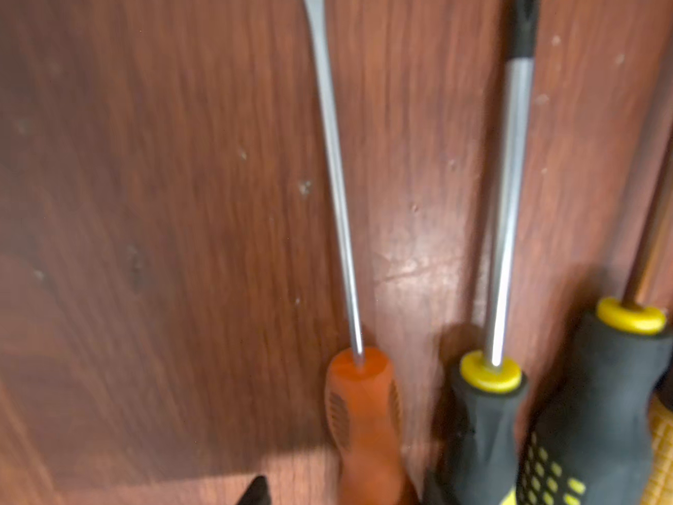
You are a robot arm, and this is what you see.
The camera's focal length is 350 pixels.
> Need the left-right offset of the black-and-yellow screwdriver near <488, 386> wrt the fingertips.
0.034 metres to the right, approximately.
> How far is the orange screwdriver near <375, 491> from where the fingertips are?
Around 0.011 metres to the orange screwdriver near <375, 491>.
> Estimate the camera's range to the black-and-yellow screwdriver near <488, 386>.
Estimated at 0.085 metres.
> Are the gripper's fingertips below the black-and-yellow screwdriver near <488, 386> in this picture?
Yes.
